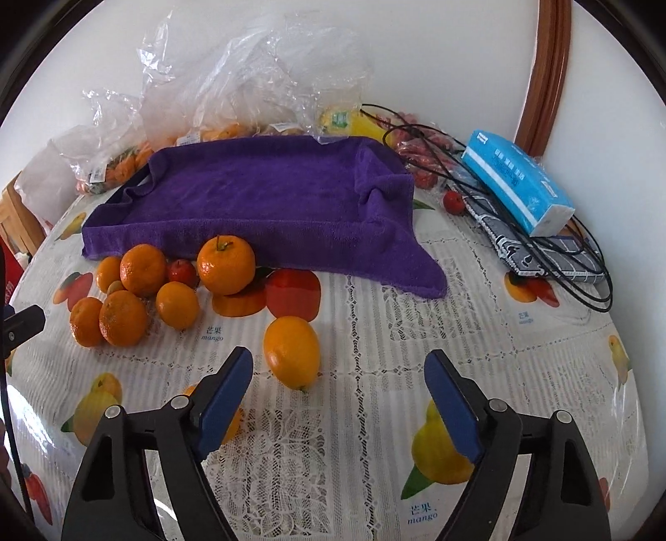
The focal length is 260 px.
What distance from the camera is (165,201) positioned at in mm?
257

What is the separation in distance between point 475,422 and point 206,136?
437 mm

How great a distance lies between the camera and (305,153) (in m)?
0.317

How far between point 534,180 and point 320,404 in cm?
30.5

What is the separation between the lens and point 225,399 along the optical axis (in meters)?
0.077

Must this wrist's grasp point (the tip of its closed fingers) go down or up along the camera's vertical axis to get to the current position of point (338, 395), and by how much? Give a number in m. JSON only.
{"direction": "down", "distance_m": 0.029}

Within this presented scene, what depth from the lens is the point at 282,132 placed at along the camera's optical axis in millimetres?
315

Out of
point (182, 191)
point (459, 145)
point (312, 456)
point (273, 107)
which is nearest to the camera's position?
point (312, 456)

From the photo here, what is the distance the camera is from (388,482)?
10.5cm

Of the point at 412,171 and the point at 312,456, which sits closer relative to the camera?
the point at 312,456

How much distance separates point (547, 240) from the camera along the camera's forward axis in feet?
0.773

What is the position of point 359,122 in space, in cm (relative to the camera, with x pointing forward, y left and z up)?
(32.7, -3.2, 24.0)

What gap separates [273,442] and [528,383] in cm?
17.9

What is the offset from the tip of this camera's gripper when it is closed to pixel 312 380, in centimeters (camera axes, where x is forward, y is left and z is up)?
(0.5, 1.5, -1.7)

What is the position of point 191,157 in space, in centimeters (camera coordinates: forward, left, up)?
(31.0, 22.3, 19.1)

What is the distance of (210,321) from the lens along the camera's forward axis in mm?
166

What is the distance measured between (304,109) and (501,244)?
0.253 m

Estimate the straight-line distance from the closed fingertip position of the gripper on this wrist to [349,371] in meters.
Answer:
0.028

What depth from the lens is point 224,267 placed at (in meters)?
0.158

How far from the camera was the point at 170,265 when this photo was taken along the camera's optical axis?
17.3 cm

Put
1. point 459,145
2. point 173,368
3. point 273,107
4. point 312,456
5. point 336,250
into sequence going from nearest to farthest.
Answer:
1. point 312,456
2. point 173,368
3. point 336,250
4. point 273,107
5. point 459,145

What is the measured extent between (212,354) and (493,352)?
0.197 meters

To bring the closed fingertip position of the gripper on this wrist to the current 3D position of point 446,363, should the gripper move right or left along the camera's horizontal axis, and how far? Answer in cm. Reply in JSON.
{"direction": "right", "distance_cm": 4.3}

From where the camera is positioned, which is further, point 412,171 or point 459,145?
point 459,145

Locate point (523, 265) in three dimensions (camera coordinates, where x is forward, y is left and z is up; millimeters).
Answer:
(192, -171, 16)

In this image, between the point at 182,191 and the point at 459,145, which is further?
the point at 459,145

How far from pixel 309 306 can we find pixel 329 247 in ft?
0.148
